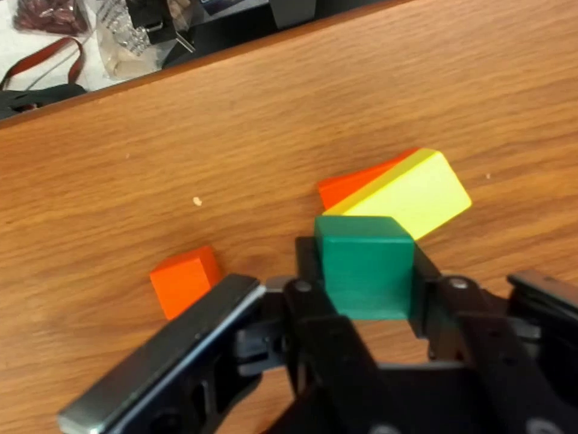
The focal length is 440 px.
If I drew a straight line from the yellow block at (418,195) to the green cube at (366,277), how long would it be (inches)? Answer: 2.7
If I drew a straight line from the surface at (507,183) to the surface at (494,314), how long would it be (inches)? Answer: 6.7
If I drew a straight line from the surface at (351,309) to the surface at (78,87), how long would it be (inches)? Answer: 41.7
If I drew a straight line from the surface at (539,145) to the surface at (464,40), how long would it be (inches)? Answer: 2.9
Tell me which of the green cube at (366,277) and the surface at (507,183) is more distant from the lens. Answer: surface at (507,183)
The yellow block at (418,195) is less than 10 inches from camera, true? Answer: yes
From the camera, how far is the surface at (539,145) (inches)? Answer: 9.9
